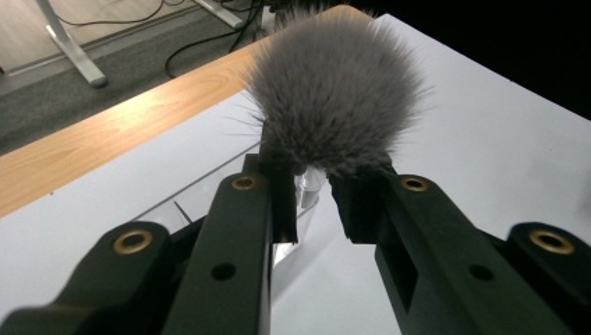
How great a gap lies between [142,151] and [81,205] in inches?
3.20

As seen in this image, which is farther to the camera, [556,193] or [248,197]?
[556,193]

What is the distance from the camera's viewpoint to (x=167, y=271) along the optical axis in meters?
0.06

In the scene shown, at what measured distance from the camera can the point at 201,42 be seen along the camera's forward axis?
1594mm

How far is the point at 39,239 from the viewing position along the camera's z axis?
27.0 cm

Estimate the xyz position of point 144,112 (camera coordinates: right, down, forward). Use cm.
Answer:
(-19.9, -7.3, 40.0)

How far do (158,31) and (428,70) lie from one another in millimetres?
1585

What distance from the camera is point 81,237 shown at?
0.902 ft

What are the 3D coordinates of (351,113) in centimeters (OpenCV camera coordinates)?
(1.6, -1.5, 8.3)

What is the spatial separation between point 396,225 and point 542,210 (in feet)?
1.23

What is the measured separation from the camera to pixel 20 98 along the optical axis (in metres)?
1.23

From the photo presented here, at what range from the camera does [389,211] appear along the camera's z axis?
0.263ft

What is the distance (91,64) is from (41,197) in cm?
130.6

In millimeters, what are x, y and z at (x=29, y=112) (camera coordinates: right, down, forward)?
(-1051, -217, 1191)

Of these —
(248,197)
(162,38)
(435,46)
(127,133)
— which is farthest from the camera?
(162,38)

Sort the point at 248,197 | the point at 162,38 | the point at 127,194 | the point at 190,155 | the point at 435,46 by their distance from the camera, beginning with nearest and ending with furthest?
the point at 248,197, the point at 127,194, the point at 190,155, the point at 435,46, the point at 162,38

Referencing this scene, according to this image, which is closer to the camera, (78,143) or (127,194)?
(127,194)

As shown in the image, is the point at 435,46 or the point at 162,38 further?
the point at 162,38

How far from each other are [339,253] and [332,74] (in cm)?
23.6

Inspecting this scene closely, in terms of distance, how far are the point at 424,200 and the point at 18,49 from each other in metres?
1.93

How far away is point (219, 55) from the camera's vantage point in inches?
60.62

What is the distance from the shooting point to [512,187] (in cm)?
35.7

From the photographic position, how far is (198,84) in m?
0.44
